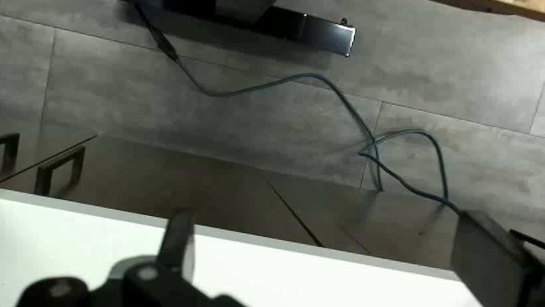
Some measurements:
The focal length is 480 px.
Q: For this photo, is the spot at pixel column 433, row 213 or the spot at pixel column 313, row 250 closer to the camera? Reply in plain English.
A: That's the spot at pixel column 313, row 250.
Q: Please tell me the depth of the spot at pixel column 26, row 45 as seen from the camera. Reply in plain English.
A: 1.186 m or so.
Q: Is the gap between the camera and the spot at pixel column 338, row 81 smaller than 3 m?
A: Yes
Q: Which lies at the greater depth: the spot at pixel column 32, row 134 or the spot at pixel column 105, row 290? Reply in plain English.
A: The spot at pixel column 32, row 134 is farther.
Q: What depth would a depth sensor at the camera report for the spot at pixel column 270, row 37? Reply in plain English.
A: 1.271 m.
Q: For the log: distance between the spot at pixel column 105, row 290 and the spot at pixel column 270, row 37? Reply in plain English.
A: My estimate is 1.205 m.
